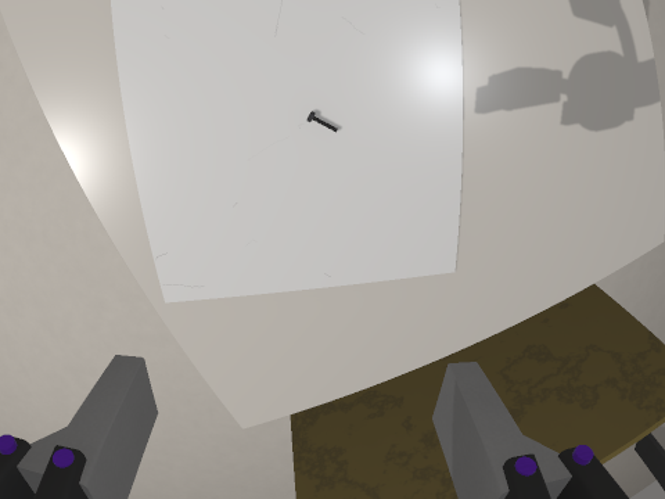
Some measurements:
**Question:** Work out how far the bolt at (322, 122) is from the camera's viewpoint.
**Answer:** Roughly 33.8cm.

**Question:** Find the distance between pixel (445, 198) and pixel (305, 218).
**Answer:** Roughly 13.8cm.

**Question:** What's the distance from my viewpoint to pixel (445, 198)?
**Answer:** Roughly 39.0cm.

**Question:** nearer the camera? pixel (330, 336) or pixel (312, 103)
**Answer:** Pixel (312, 103).

